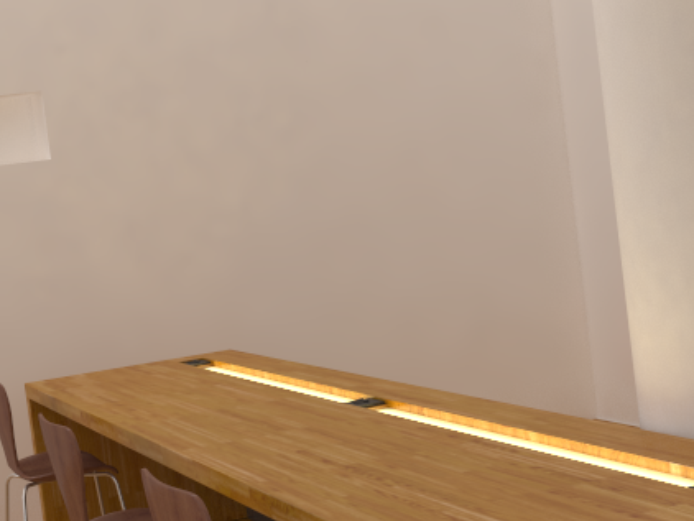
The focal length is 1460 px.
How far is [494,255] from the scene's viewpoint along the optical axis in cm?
621

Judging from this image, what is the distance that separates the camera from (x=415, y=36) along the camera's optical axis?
19.9 ft

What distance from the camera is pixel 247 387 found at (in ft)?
13.8

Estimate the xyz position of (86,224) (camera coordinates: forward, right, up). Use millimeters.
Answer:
(5514, -996, 139)

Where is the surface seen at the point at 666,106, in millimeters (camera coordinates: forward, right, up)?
(2804, 597, 290)

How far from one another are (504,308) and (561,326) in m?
0.29

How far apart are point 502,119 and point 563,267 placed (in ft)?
2.26

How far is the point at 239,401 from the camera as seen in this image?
155 inches

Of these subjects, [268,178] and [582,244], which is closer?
[268,178]

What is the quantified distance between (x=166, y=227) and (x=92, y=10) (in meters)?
0.88

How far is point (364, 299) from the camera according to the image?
597 centimetres

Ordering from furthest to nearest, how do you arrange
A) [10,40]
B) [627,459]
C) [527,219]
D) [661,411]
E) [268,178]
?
[527,219], [268,178], [10,40], [661,411], [627,459]

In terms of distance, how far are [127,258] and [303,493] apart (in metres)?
3.03

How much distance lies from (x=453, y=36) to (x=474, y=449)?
347 centimetres

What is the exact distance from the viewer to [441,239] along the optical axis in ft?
20.1

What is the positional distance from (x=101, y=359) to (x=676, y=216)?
10.4 ft

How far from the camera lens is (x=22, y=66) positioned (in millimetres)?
5414

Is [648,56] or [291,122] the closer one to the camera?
[648,56]

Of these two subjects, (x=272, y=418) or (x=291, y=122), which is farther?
(x=291, y=122)

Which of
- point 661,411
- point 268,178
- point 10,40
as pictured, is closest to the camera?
point 661,411

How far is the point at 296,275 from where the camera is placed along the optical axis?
5855 mm

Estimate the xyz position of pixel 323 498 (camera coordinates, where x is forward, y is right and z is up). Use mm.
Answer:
(2621, -44, -428)

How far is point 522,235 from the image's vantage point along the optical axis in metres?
6.26
